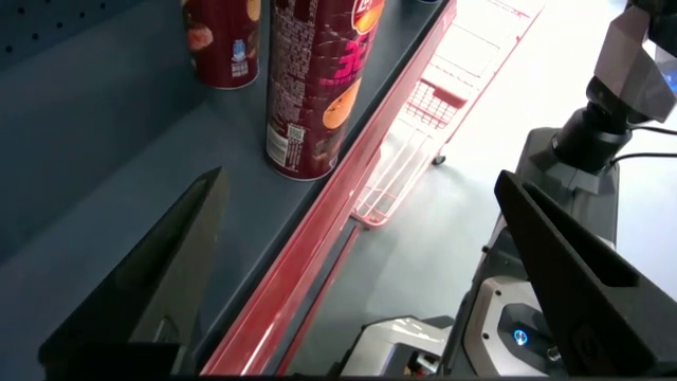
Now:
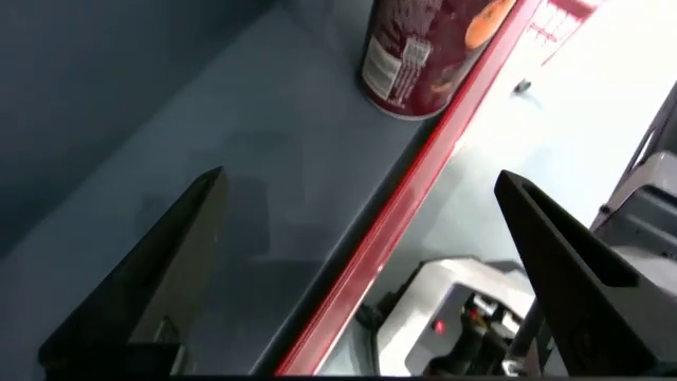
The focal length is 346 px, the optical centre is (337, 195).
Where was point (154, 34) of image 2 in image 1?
[102, 125]
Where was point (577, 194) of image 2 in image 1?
hidden
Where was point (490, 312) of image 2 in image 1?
[433, 369]
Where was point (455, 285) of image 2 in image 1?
[397, 345]
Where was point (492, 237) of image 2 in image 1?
[428, 295]
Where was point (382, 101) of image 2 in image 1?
[281, 167]
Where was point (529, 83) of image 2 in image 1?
[443, 156]
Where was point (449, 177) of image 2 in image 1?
[384, 243]
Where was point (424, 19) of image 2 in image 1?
[294, 112]
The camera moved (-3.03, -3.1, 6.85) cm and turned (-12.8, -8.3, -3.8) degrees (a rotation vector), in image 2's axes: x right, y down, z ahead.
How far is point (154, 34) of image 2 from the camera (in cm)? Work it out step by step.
Match in image 1: (102, 125)
Lens distortion: small
Without the rotation = (102, 125) rotated by (12.8, 8.3, 3.8) degrees = (162, 35)
Disparity in x = 162 - 154 = 8 px, too small to triangulate
Depth: about 22.8 cm
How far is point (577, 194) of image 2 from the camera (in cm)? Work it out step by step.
Match in image 1: hidden, so can't triangulate
Depth: about 131.1 cm
